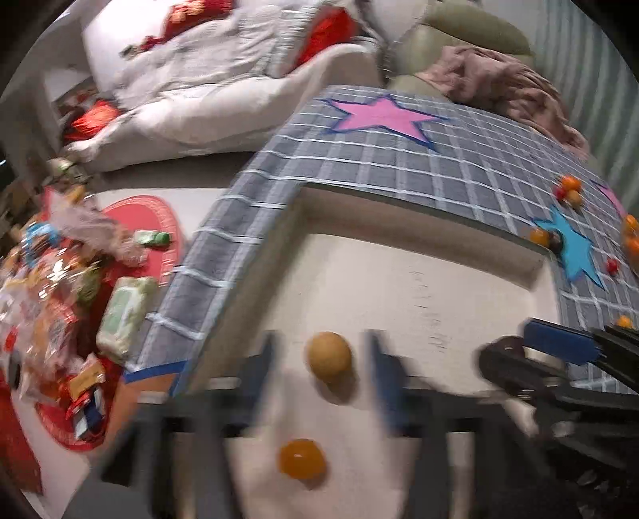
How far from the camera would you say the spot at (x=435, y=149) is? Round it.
26 cm
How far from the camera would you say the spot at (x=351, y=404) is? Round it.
12 cm
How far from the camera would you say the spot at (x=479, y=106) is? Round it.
60 cm
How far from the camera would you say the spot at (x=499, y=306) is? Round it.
14 cm
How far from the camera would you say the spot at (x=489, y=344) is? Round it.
13 cm
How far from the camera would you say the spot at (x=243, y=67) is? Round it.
102 cm
